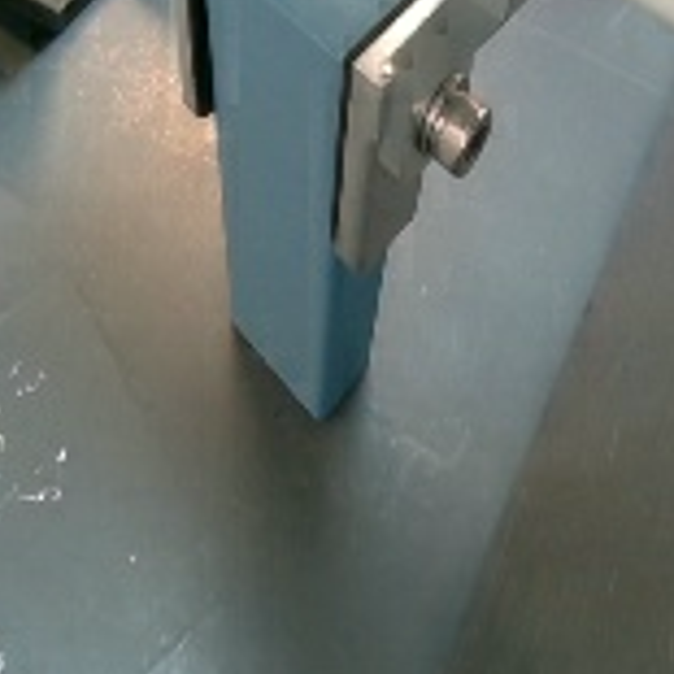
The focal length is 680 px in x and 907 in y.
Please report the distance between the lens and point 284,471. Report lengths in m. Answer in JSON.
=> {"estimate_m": 0.188}
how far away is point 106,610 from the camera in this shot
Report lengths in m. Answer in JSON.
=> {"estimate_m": 0.170}
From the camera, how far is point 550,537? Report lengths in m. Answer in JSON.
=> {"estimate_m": 0.165}
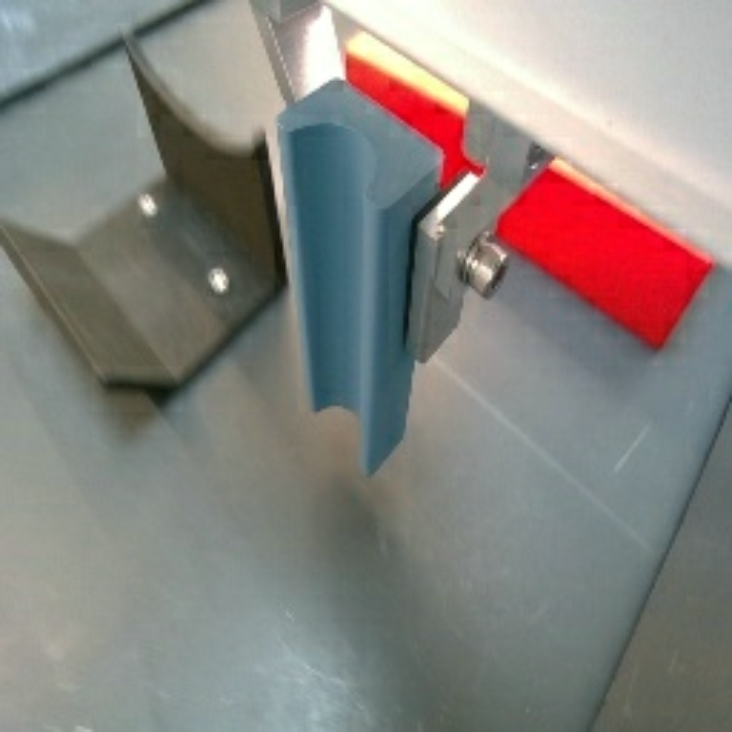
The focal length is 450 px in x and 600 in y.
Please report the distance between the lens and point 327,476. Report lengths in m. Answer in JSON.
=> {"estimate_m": 0.208}
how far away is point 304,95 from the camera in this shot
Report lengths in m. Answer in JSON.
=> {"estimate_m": 0.123}
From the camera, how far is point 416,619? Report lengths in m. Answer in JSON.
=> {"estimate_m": 0.179}
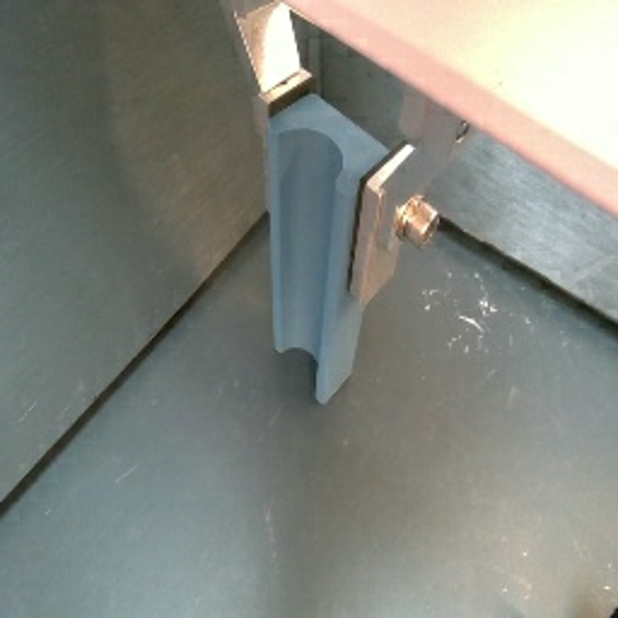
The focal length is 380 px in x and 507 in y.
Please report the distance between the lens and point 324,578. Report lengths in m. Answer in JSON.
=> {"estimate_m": 0.153}
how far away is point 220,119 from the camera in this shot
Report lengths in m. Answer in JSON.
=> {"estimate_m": 0.219}
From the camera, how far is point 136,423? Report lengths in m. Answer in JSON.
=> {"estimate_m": 0.180}
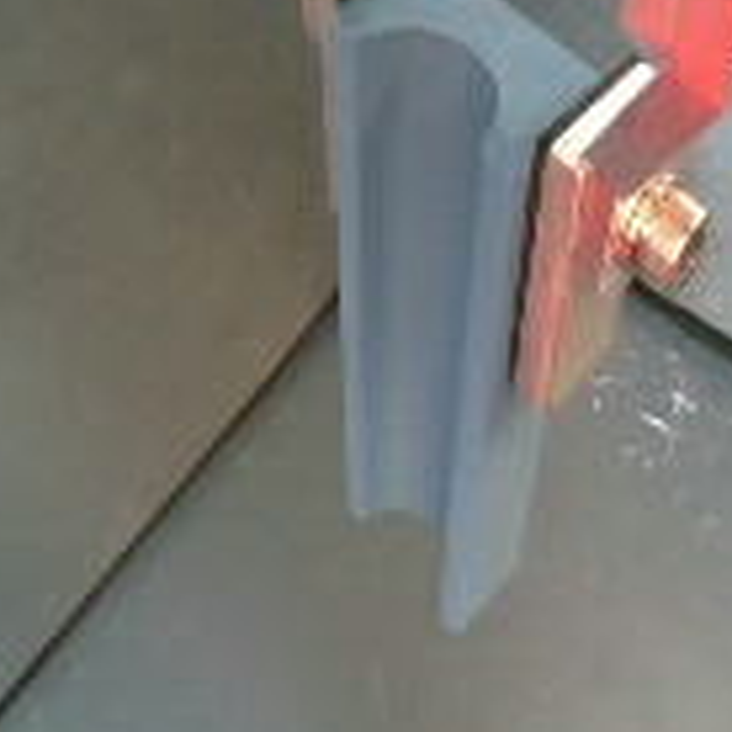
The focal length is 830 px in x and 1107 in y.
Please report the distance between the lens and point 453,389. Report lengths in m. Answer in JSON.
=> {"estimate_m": 0.169}
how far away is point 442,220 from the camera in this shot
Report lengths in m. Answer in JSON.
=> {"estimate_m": 0.147}
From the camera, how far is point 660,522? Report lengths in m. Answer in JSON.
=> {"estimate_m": 0.308}
